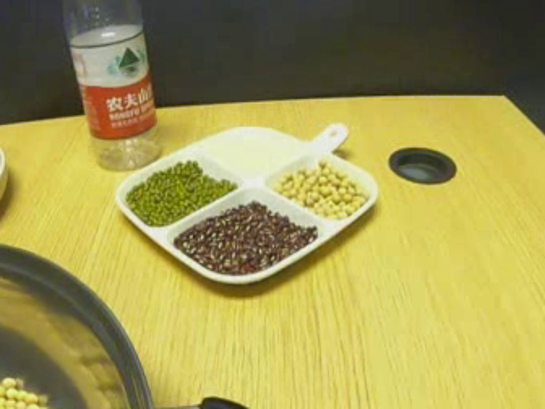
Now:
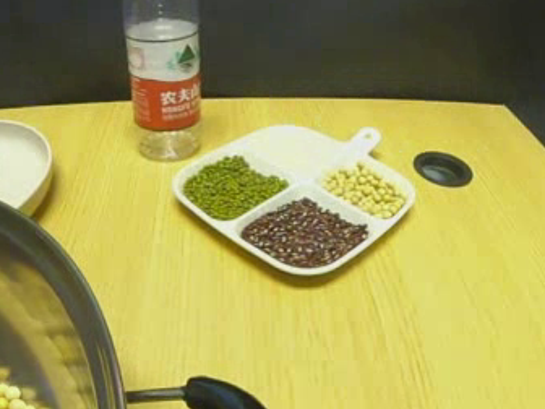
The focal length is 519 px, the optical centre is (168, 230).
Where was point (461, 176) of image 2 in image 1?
[444, 172]
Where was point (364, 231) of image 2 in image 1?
[312, 234]
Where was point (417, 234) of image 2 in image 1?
[379, 236]
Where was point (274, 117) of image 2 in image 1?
[240, 120]
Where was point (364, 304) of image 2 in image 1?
[303, 313]
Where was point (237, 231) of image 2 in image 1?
[170, 238]
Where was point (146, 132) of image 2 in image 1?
[102, 141]
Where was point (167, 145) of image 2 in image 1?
[127, 154]
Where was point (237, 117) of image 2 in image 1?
[203, 123]
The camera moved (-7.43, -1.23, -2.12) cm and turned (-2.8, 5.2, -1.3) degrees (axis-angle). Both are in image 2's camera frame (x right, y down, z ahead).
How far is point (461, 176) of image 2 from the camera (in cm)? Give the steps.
Same point in image 1: (444, 172)
Lens distortion: too large to triangulate
Depth ≈ 40.4 cm
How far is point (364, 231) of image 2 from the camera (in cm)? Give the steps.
Same point in image 1: (312, 234)
Lens distortion: too large to triangulate
Depth ≈ 34.1 cm
